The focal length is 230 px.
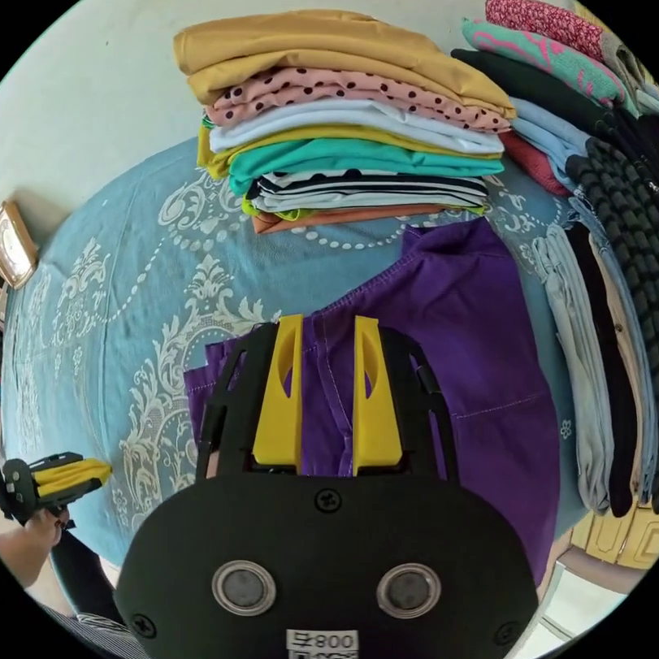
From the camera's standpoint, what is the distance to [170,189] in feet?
1.005

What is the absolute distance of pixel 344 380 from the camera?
173mm

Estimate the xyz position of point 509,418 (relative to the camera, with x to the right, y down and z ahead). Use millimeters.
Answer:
(149, 75, 146)

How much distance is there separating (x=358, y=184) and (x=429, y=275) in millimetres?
107

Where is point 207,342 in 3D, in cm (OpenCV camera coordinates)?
(-12.2, 1.3, 20.9)

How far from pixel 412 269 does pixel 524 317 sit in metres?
0.128

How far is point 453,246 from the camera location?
0.597 feet

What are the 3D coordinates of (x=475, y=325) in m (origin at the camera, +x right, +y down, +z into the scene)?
(0.121, -0.003, 0.166)

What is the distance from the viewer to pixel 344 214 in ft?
0.764

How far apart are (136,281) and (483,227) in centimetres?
44.3

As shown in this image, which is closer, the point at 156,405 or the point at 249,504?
the point at 249,504

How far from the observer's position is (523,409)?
14.5 centimetres

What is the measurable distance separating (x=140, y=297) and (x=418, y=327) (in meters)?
0.329

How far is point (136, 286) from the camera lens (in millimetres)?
245

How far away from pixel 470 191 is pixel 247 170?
0.741ft

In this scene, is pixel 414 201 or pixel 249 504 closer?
pixel 249 504

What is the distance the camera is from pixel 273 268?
229 millimetres

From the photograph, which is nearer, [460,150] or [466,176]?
[460,150]

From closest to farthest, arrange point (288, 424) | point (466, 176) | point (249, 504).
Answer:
point (249, 504)
point (288, 424)
point (466, 176)

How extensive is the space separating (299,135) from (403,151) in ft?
0.303

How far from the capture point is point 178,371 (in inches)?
7.97

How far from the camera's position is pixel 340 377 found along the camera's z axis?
6.87 inches

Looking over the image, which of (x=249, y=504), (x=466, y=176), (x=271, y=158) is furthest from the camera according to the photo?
(x=466, y=176)
